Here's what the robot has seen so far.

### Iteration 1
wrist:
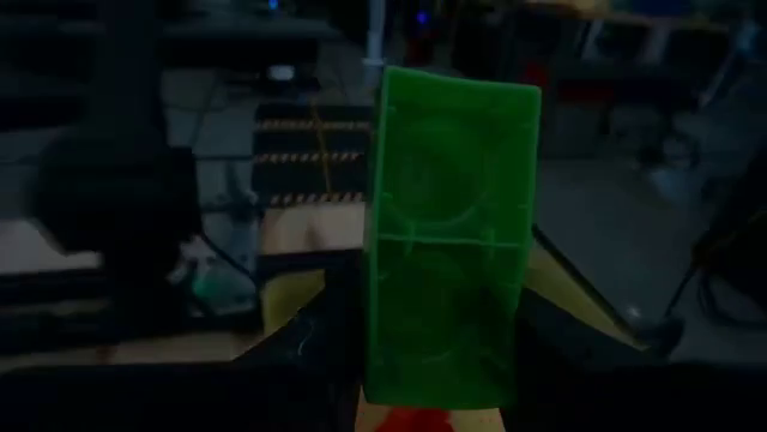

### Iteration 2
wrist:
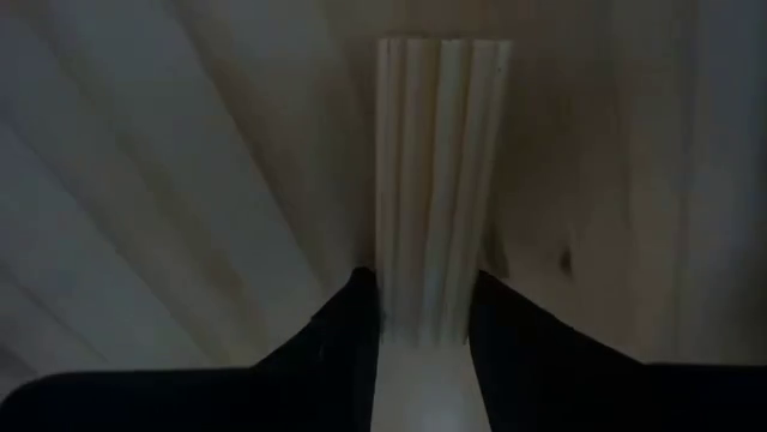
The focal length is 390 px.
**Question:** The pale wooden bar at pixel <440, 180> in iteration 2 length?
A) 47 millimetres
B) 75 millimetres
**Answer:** B)

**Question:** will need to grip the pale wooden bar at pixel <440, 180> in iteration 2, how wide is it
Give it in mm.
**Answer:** 27 millimetres

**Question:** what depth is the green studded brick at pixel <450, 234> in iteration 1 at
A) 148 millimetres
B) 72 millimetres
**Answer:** B)

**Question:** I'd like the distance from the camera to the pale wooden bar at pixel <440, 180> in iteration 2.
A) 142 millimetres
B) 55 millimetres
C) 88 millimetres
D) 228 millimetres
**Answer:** C)

